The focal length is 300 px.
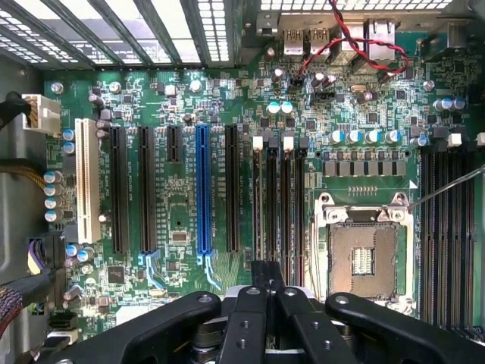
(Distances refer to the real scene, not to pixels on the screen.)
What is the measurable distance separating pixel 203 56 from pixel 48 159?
135 millimetres

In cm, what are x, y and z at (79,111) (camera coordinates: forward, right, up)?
(21.5, -11.9, 5.4)

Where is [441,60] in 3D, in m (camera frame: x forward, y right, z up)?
(0.218, 0.148, 0.093)

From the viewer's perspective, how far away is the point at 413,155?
22.0cm

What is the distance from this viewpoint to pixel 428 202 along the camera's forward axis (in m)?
0.216

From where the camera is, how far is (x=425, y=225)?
0.215 m

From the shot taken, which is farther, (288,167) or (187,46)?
(288,167)

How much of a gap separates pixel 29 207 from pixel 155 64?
0.133m

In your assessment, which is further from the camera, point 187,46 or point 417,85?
point 417,85

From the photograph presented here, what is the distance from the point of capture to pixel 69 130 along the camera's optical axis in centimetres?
20.8

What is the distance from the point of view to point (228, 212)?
21.6 cm

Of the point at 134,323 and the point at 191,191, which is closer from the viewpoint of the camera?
the point at 134,323

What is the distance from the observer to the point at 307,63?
0.607 feet

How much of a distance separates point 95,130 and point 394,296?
0.814ft

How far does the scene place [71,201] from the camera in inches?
8.55

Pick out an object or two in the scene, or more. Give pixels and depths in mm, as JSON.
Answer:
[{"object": "empty CPU socket", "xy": [363, 259], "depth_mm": 220}]

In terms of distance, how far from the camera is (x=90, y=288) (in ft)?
0.723

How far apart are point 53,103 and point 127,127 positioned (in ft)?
0.168
